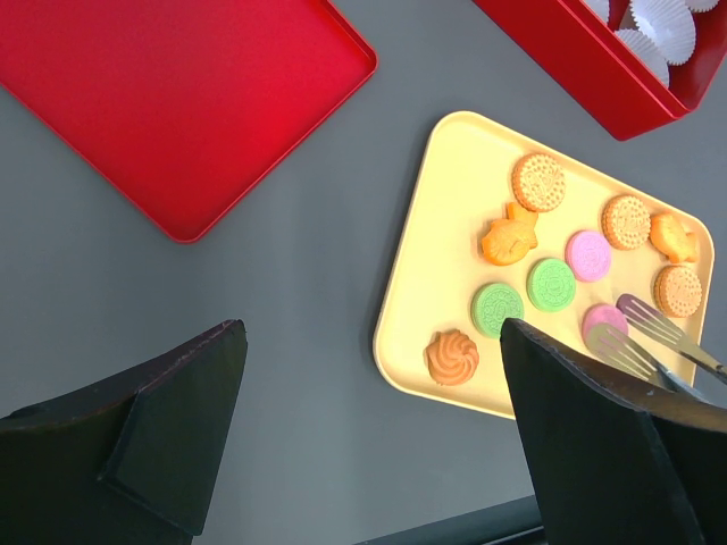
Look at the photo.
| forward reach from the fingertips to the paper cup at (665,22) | 35.5 cm |
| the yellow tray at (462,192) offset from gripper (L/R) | right 7.1 cm |
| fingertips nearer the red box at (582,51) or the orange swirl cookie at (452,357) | the orange swirl cookie |
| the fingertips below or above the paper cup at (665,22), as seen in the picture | below |
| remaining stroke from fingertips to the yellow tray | 19.5 cm |
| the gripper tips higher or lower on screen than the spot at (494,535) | higher |
